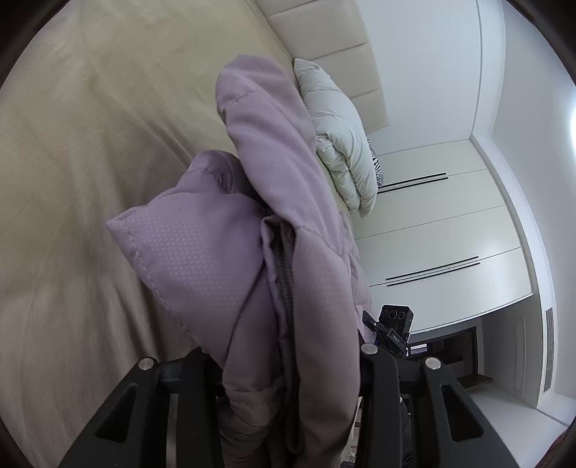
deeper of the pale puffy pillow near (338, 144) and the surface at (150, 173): pale puffy pillow near (338, 144)
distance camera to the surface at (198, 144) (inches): 8
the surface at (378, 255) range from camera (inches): 78
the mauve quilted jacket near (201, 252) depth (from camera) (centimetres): 6
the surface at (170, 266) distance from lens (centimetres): 6
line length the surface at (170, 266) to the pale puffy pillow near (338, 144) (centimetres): 95
